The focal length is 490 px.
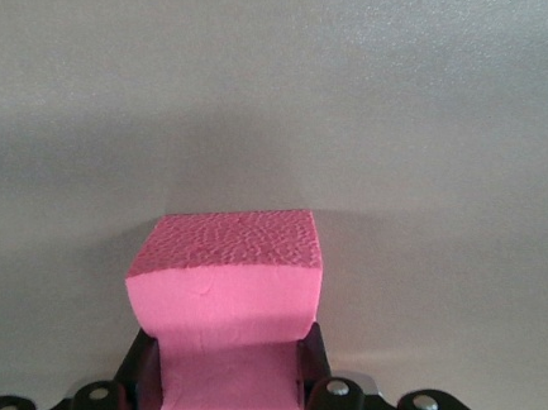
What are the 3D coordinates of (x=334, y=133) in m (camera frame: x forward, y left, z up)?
(0.188, -0.023, 0.028)

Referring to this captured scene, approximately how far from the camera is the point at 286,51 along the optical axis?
7.06 inches

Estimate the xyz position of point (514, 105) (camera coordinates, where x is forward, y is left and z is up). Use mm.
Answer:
(185, -91, 38)

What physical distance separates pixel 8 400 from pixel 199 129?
0.110 metres

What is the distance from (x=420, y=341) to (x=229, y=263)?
111mm

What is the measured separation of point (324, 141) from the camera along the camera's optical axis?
0.188m

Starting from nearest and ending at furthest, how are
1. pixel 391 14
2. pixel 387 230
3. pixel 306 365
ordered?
pixel 306 365 < pixel 391 14 < pixel 387 230

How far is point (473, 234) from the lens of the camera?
19.8cm

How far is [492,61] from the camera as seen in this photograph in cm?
18.1

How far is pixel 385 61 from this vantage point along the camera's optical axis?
0.181 meters

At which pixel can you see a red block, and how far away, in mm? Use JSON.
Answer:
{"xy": [224, 268], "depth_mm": 136}

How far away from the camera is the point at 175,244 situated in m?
0.154

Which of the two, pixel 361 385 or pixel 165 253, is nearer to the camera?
pixel 165 253

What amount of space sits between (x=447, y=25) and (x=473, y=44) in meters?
0.012

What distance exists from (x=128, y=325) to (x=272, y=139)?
98 mm

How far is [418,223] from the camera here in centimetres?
19.7

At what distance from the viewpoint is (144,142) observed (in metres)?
0.188

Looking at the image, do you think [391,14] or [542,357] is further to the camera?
[542,357]
